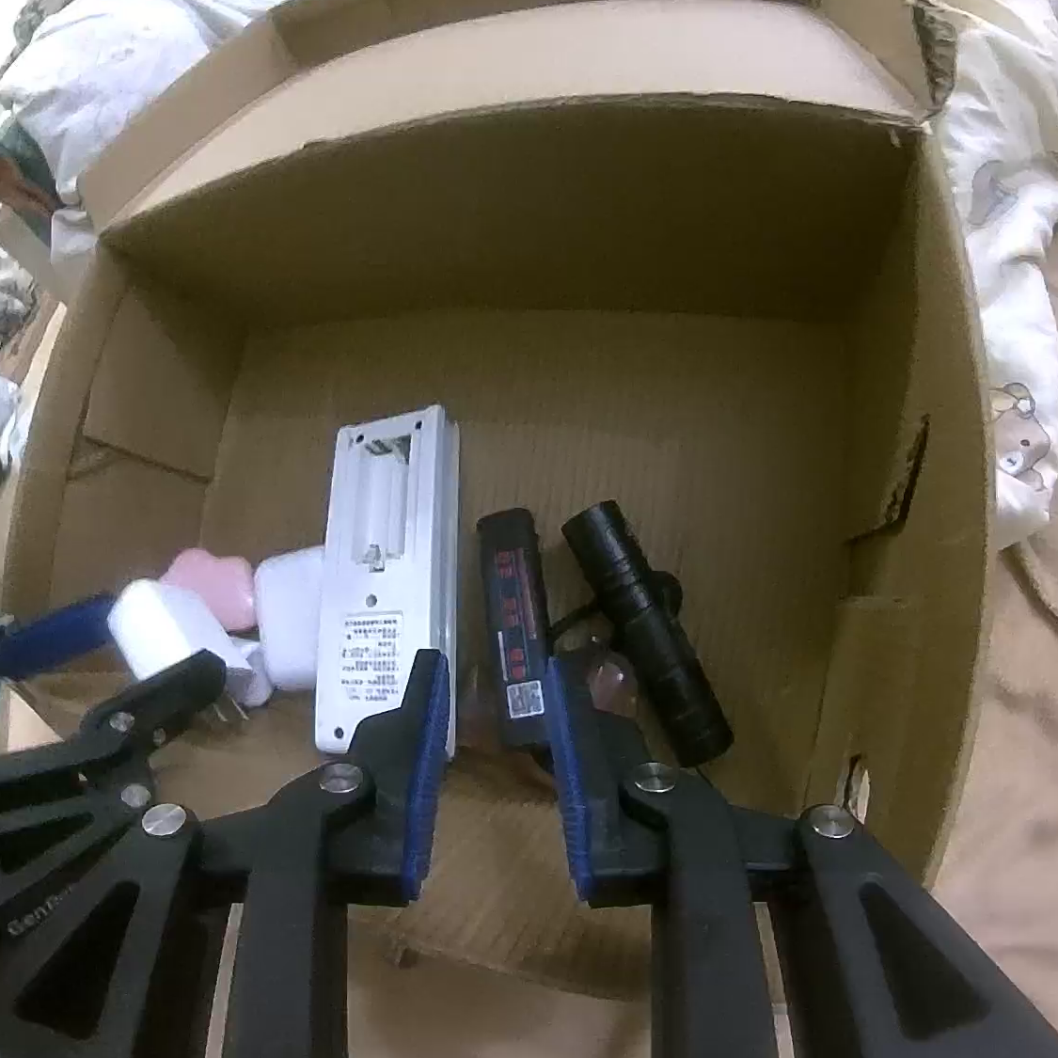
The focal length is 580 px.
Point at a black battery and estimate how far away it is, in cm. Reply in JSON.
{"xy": [512, 613], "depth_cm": 18.0}
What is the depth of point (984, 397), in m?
0.073
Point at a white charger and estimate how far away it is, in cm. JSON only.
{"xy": [160, 623], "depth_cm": 16.6}
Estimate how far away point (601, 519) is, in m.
0.175
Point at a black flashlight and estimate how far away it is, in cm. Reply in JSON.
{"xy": [639, 613], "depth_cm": 16.9}
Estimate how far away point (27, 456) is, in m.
0.165
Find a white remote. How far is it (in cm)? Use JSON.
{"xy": [394, 549], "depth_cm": 19.2}
